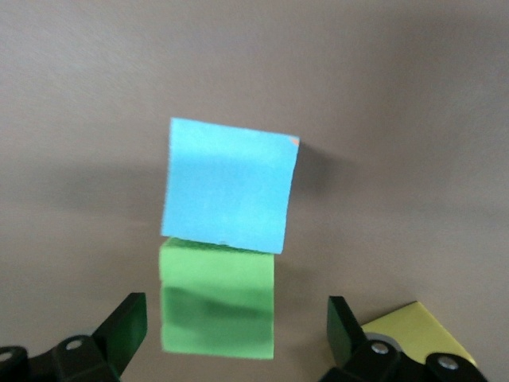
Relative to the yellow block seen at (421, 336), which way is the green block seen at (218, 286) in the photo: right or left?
left
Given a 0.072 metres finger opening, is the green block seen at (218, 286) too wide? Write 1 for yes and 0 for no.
0
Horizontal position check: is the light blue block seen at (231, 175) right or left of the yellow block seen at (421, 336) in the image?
left
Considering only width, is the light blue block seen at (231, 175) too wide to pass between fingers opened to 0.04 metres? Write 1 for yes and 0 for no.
1
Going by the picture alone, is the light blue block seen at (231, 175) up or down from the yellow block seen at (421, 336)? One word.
up
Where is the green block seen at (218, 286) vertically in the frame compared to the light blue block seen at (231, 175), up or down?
down
